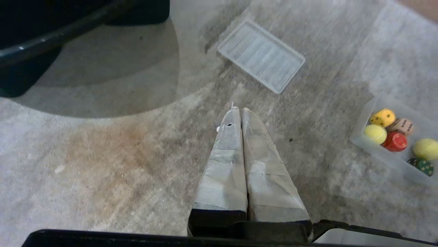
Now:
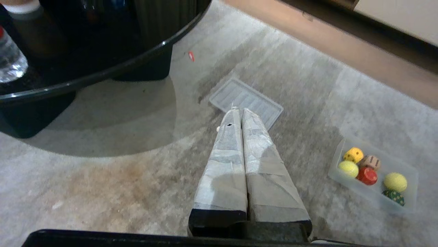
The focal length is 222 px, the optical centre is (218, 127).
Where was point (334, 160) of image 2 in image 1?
[359, 123]
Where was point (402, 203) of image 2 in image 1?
[430, 174]
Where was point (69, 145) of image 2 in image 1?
[63, 105]
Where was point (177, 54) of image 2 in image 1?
out of view
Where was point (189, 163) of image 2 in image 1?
[195, 125]
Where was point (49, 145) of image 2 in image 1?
[42, 105]
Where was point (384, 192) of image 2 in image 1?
[410, 161]
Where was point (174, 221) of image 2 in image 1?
[179, 187]
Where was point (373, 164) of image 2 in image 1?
[405, 129]
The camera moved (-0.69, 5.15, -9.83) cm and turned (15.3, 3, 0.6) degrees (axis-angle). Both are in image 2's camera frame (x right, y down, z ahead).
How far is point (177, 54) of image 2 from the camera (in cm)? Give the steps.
Same point in image 1: out of view, so can't triangulate
Depth by eye ~ 103.6 cm
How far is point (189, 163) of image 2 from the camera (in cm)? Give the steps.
Same point in image 1: (195, 125)
Lens distortion: small
Without the rotation = (195, 125) rotated by (-15.3, -3, -0.6) degrees = (182, 186)
Shift in y = 186 - 163 = 23 px
Pixels from centre = 186 - 127 = 59 px
Depth = (focal length * move down - pixels from centre * move ahead) / shift = (222 * 5.15 - 59 * (-9.83)) / 23 = (1143.3 - (-579.97)) / 23 = 1723.27 / 23 = 74.9 cm
